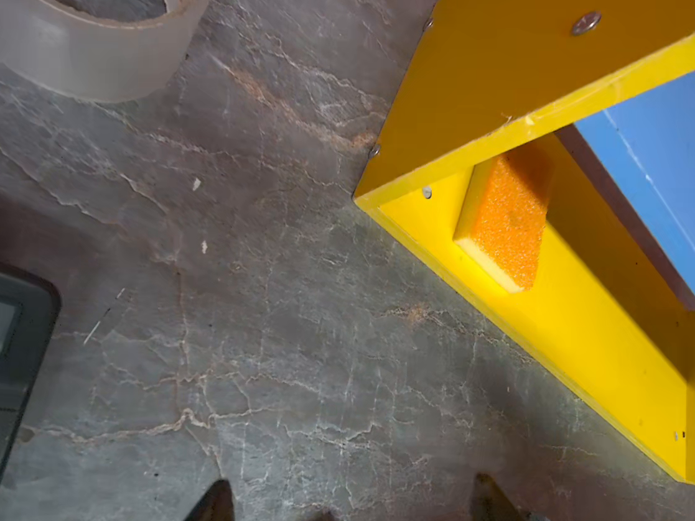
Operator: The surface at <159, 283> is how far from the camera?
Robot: 7.5in.
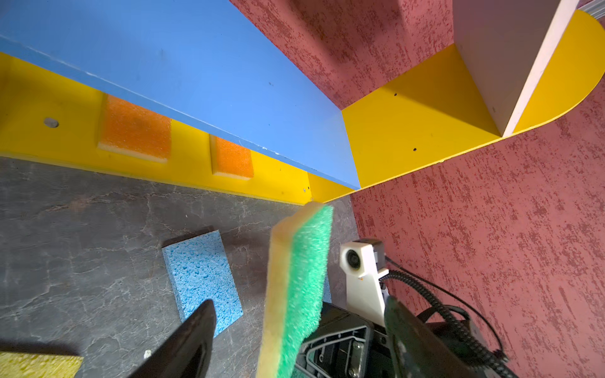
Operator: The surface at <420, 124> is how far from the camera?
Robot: 16.9in.
